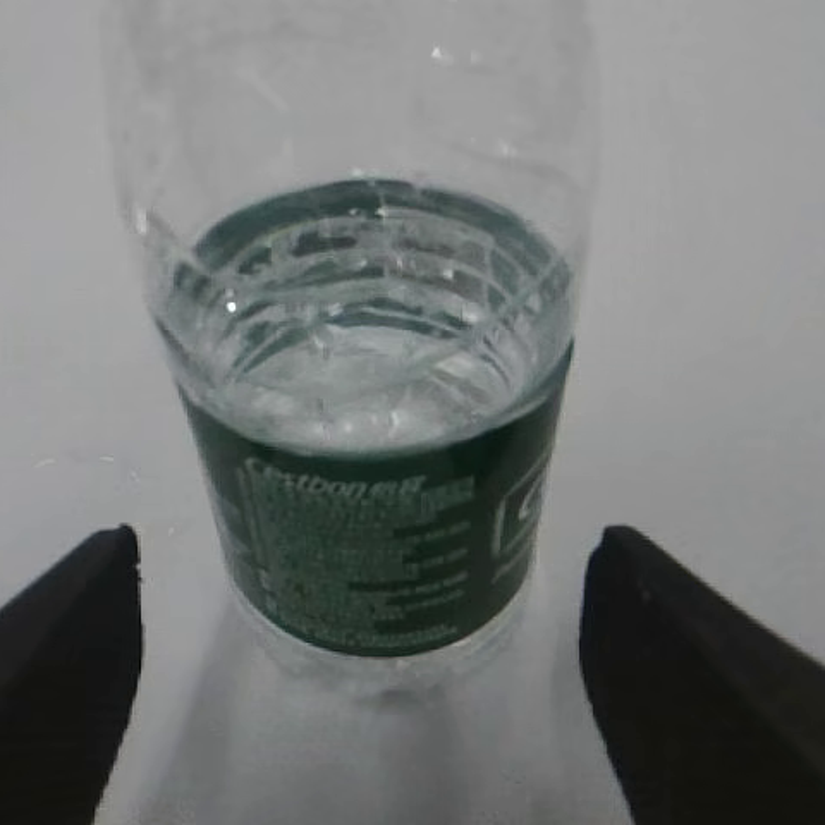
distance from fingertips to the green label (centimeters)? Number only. 0.5
